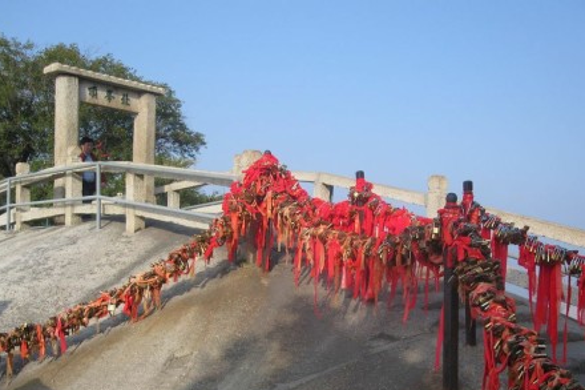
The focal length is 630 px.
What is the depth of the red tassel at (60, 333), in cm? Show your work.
Endpoints: (57, 318), (64, 352)
True size ≈ 34.6 cm
Apparent size = √((64 - 57)² + (352 - 318)²) = 35 px
Depth = focal length × true size / apparent size = 630 × 34.6 / 35 = 622.8 cm
